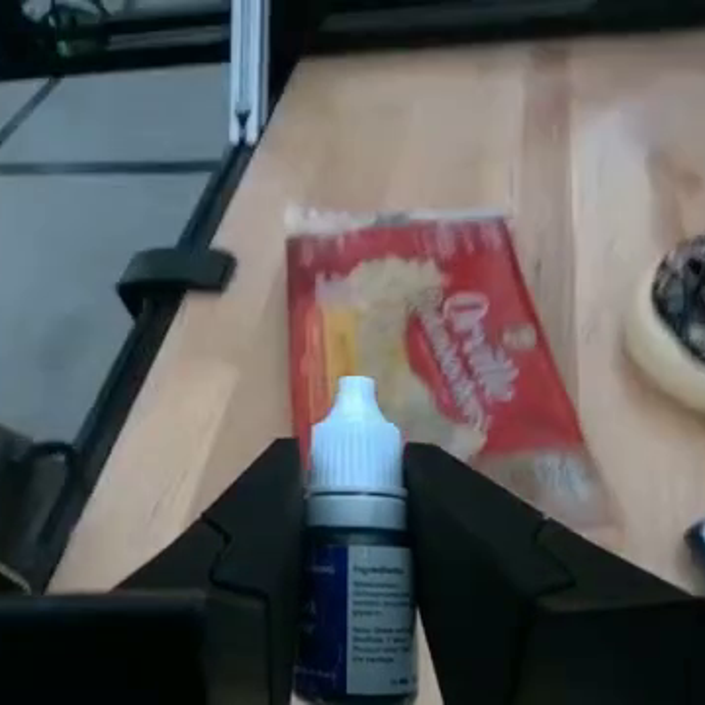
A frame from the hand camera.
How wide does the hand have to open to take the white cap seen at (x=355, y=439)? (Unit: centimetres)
About 1.3 cm, judging by the image.
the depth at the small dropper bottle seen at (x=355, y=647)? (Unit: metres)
0.082 m from the camera.
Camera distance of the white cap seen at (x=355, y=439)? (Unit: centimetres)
It's 9.4 cm away.
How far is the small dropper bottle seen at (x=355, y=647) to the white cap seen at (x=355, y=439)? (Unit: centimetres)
Around 2.8 cm, point to point.
